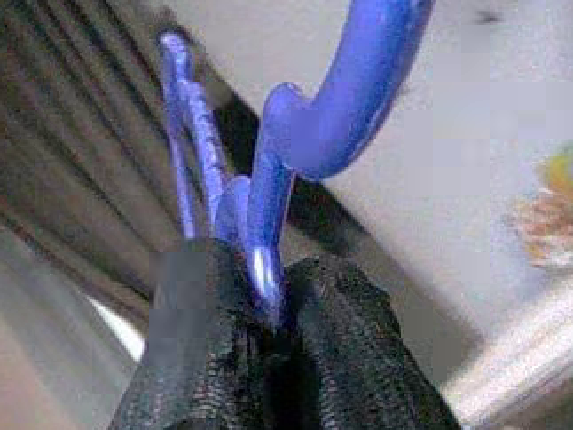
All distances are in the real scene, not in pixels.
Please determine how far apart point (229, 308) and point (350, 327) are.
0.5 inches
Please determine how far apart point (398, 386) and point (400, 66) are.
1.2 inches
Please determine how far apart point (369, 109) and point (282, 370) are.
1.1 inches
